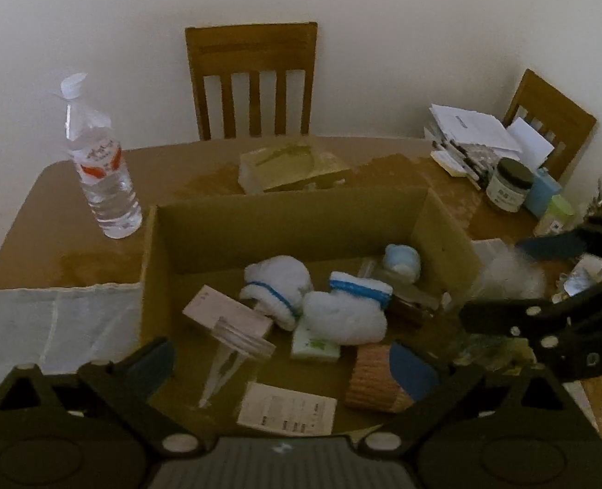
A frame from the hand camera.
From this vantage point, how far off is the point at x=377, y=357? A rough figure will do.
0.28 m
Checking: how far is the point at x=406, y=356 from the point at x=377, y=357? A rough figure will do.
0.17 m
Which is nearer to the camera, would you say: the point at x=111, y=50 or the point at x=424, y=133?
the point at x=111, y=50
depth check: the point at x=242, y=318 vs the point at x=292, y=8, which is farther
the point at x=292, y=8
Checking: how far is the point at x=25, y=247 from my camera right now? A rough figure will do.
0.37 m
